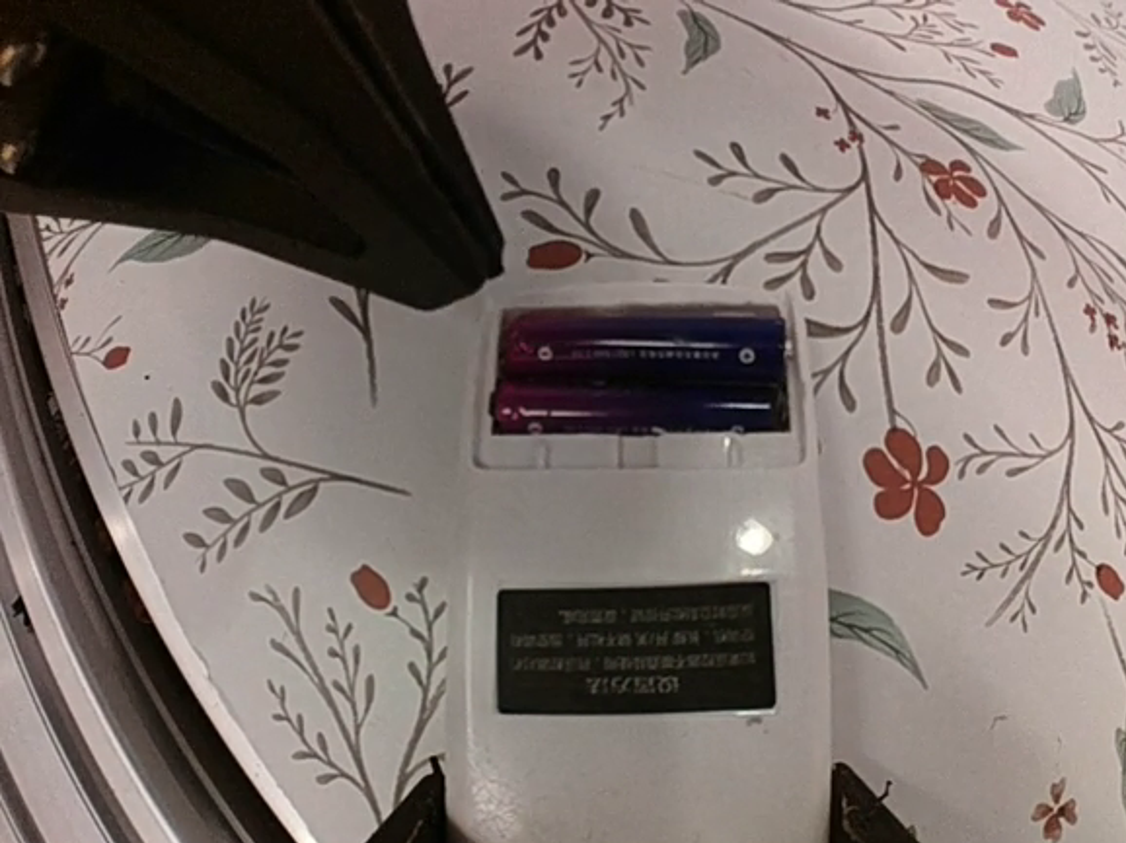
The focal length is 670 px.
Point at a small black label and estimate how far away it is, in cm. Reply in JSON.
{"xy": [608, 651], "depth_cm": 8.6}
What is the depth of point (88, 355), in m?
0.121
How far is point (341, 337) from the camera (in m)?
0.120
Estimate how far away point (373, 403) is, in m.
0.116
